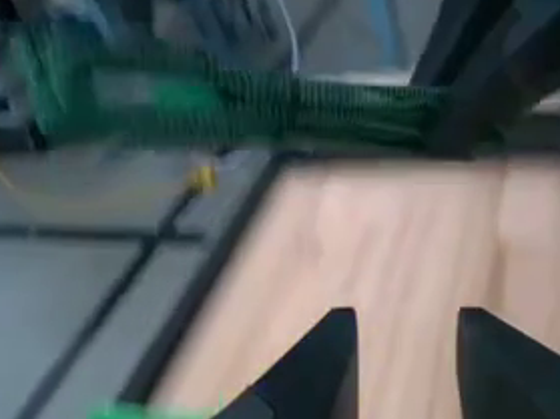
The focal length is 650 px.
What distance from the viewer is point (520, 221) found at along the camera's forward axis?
1.829 feet

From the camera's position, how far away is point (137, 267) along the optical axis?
7.040ft

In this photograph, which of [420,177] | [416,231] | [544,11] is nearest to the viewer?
[544,11]

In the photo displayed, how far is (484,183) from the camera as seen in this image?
613 millimetres

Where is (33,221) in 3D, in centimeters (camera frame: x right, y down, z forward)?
(-92.7, 4.9, 258.2)

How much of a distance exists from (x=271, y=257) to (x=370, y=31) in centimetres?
255.4

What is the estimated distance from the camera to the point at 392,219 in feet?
2.02

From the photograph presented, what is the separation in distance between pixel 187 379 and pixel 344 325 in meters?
0.46

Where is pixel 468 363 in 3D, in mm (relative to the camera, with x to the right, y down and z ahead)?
(28, 23, 93)

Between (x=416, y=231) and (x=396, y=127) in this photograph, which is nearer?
(x=396, y=127)

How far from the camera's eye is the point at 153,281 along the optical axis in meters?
2.06

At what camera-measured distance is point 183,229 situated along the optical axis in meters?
2.23

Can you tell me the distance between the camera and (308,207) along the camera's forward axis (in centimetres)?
67.1

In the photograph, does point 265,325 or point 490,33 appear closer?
point 490,33

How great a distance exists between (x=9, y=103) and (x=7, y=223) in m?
0.61

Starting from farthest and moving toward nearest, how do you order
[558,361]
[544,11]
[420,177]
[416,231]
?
1. [420,177]
2. [416,231]
3. [544,11]
4. [558,361]

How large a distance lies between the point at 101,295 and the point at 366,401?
1.74m

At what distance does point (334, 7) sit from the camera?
3331 millimetres

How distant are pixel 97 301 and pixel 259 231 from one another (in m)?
1.52

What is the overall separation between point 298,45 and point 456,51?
2966 millimetres

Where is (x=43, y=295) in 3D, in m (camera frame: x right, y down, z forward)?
(-0.756, 0.281, 2.183)

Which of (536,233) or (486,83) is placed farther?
(536,233)

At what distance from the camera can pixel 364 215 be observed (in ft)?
2.07
